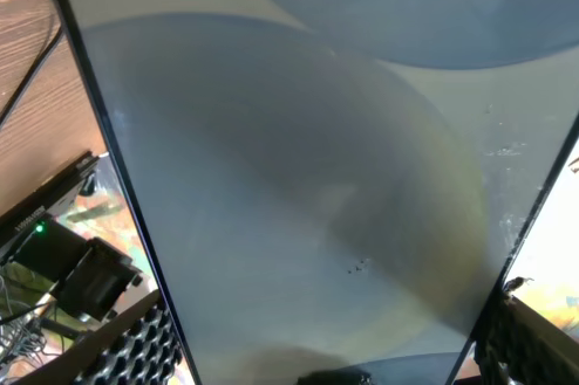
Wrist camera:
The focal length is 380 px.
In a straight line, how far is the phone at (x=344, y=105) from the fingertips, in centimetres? About 5.5 cm.
